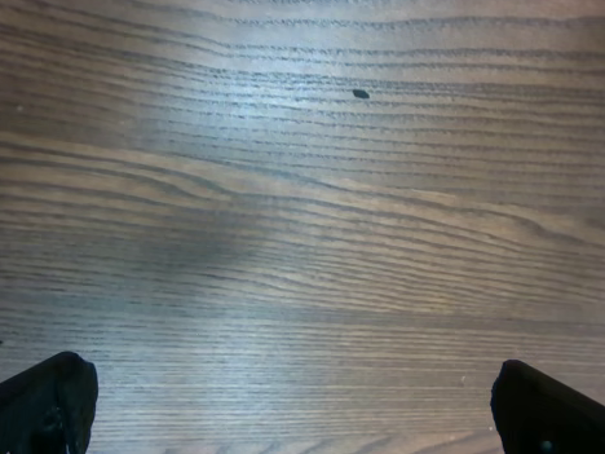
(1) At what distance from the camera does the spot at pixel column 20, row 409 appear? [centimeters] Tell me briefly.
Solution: It's 7.2 centimeters away.
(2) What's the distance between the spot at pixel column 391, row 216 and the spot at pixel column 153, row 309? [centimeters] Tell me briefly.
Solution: ~13.3 centimeters
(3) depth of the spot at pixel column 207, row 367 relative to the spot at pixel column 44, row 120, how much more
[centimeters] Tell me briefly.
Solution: Something like 5.6 centimeters.
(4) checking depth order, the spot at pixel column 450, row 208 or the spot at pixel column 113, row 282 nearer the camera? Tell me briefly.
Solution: The spot at pixel column 113, row 282 is nearer.
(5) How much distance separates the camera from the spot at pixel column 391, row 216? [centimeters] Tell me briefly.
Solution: It's about 23.0 centimeters away.
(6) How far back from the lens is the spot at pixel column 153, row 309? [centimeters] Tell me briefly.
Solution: Approximately 20.6 centimeters.
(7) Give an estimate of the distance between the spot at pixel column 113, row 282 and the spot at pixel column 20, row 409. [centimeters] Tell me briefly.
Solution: Approximately 13.1 centimeters.
